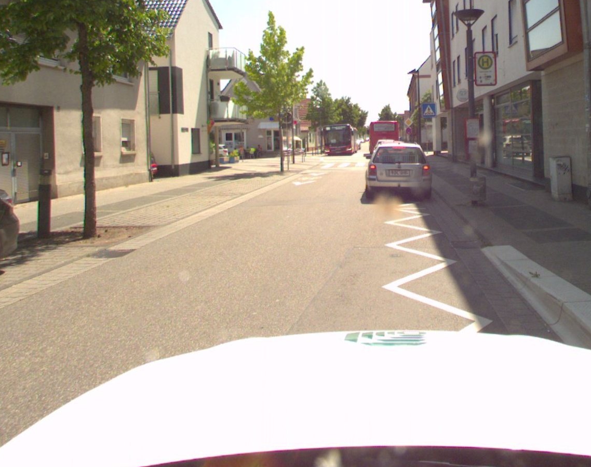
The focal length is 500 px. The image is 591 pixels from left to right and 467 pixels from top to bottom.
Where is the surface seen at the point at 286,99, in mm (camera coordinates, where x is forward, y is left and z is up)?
(27121, 412, 7176)

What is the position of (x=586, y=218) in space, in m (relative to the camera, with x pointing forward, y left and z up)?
(8.20, -5.08, 0.20)

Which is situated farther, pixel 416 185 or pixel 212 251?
pixel 416 185

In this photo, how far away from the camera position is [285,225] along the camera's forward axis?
368 inches

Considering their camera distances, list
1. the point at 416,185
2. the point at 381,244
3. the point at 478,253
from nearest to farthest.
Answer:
the point at 478,253 → the point at 381,244 → the point at 416,185

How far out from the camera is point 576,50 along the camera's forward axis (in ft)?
28.9

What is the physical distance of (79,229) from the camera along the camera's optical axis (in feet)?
35.0

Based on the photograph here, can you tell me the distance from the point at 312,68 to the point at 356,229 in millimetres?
19045

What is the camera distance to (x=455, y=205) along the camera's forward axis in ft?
35.9

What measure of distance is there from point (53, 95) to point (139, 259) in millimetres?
11037

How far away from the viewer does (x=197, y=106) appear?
1103 inches

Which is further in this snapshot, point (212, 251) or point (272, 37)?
point (272, 37)

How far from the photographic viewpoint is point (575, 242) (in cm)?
651

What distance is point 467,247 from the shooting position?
22.8 feet

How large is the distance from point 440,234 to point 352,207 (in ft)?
11.9

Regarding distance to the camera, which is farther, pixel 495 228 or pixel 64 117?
pixel 64 117

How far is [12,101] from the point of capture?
14.4 metres

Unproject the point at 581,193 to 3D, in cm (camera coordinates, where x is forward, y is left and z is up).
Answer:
(996, -611, 76)

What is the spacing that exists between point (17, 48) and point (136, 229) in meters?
3.93

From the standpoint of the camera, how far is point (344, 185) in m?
17.0

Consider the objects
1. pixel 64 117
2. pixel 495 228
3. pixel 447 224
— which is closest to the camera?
pixel 495 228

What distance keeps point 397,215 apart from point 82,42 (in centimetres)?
736

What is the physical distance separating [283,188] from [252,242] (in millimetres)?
9314
